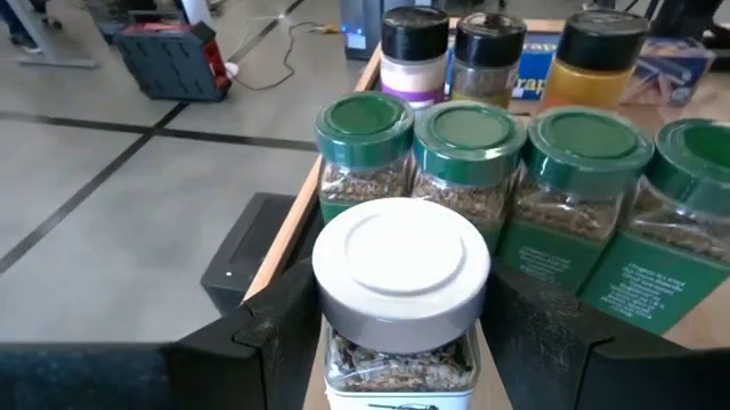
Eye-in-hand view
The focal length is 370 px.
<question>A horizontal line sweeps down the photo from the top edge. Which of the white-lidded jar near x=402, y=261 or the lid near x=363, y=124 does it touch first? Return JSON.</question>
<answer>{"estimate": "the lid"}</answer>
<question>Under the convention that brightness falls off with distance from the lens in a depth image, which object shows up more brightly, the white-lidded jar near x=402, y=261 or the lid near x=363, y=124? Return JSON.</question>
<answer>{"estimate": "the white-lidded jar"}</answer>
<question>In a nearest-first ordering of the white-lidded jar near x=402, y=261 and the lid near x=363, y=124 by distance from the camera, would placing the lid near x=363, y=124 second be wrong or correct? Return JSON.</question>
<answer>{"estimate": "correct"}</answer>
